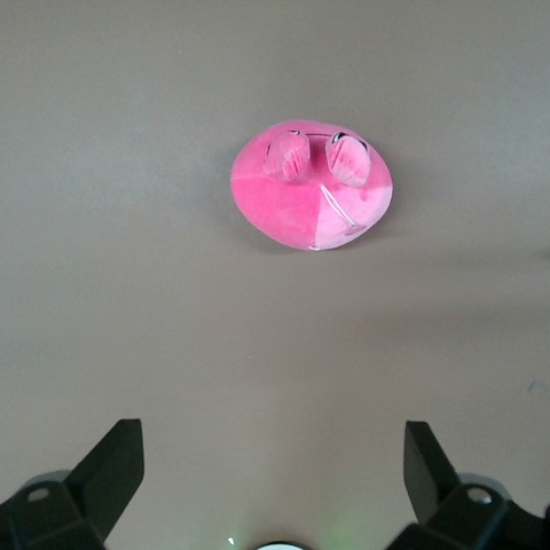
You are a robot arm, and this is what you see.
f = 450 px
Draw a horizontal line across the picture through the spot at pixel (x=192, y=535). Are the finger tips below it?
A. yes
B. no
B
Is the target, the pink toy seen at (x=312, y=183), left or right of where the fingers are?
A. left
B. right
B
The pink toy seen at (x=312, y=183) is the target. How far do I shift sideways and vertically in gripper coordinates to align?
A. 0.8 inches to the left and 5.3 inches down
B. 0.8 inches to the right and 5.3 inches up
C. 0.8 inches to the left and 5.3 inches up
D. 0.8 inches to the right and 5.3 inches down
B
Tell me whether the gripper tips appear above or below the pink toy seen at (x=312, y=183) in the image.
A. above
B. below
B
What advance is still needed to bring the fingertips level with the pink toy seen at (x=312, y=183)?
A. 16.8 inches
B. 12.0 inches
B
